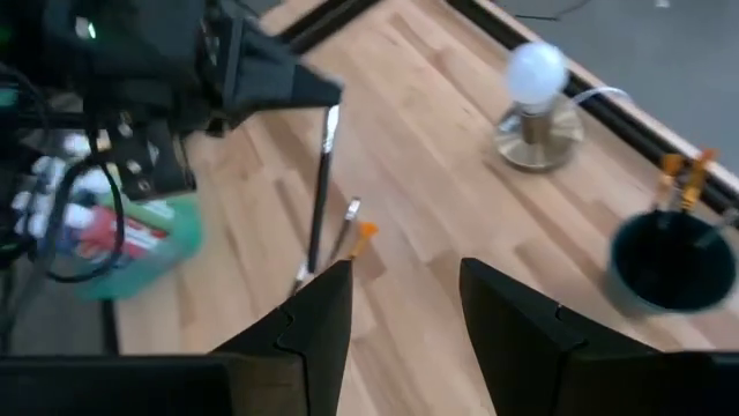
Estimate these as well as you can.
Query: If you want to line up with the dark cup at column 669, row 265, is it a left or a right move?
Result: right
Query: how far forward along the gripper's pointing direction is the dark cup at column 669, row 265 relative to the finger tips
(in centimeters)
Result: 17.7
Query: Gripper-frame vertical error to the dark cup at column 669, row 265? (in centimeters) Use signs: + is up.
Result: -9.8
